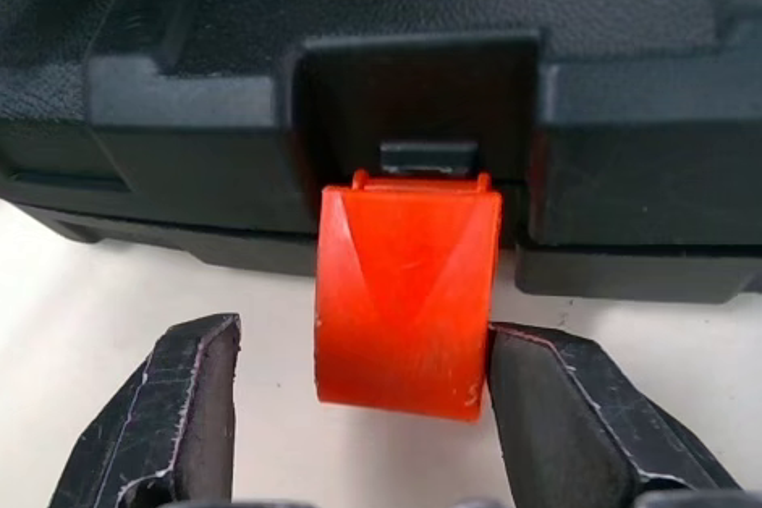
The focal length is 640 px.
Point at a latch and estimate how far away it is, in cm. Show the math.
Location: (405, 298)
Endpoints: (389, 410), (415, 178)
Apparent span = √((415 - 389)² + (410 - 178)²) = 233 px
True span ≈ 3.6 cm
Depth = focal length · true span / apparent span = 640 · 3.6 / 233 = 9.9 cm
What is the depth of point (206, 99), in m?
0.098
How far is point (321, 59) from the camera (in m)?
0.094
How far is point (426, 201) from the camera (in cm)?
9.5
